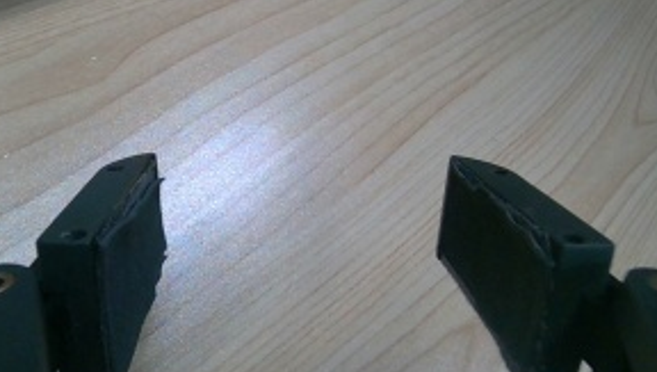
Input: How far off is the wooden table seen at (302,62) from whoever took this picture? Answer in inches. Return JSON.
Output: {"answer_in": 6.7}
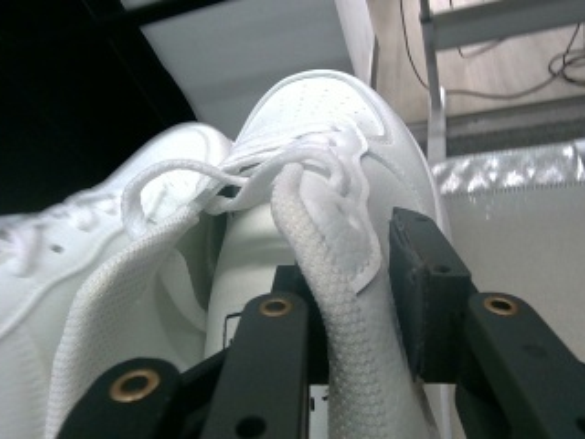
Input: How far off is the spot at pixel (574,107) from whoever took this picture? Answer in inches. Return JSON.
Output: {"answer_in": 53.3}
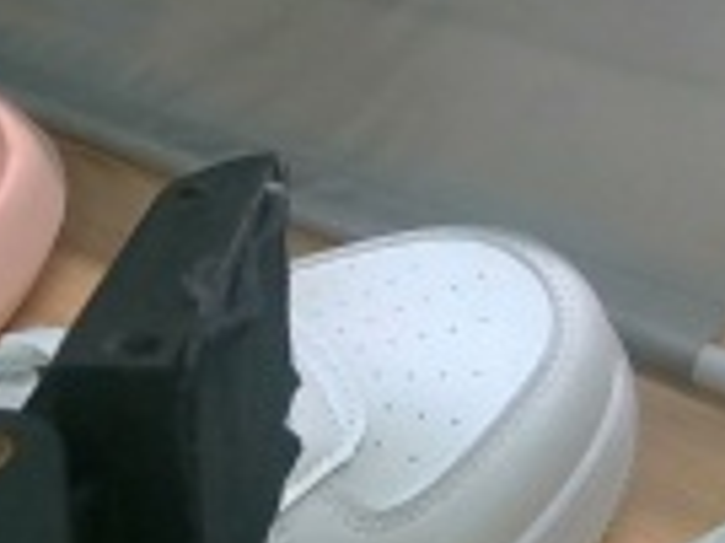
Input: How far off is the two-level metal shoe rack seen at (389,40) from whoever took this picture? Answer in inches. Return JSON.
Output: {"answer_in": 17.5}
